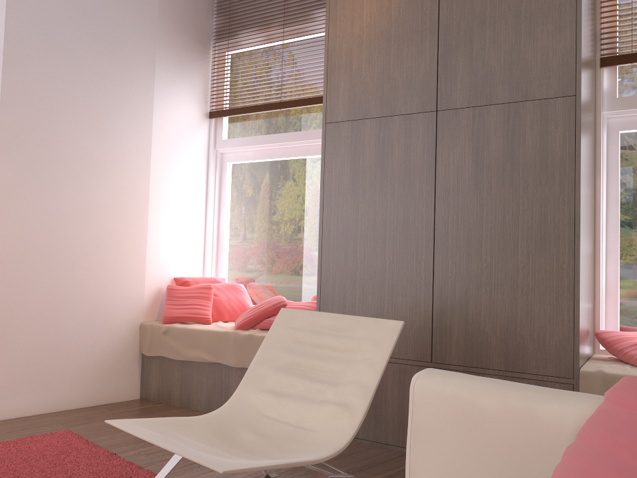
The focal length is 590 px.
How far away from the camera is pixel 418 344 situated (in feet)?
10.2

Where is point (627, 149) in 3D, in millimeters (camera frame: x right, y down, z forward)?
(1723, -500, 3288)

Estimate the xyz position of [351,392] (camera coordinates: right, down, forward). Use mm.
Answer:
(122, 572, 2207)

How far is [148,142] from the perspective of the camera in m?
4.17

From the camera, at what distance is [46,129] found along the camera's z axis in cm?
367

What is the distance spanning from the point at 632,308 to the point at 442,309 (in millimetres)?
1101

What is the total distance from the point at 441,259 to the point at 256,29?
2527 millimetres

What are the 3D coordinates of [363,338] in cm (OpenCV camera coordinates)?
(18, 40, 235)

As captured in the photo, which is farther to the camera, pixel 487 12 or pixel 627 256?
pixel 627 256

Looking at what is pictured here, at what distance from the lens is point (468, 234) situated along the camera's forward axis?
9.82 ft

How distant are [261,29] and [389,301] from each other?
244 centimetres

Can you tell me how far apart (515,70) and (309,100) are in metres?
1.66

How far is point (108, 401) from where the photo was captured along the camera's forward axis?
395 cm

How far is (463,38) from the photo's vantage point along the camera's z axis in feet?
10.0

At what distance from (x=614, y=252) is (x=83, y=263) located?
321 cm

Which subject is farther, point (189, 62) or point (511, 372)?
point (189, 62)

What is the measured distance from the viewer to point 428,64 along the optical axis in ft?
10.4

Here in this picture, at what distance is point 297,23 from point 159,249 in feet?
6.36

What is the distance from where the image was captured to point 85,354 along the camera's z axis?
3837mm

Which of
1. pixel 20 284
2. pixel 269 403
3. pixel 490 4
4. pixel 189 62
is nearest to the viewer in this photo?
pixel 269 403

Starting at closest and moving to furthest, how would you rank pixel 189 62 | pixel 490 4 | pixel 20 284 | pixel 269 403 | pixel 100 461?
pixel 269 403, pixel 100 461, pixel 490 4, pixel 20 284, pixel 189 62

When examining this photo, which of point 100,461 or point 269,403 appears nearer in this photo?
point 269,403

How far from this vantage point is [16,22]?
11.6 ft
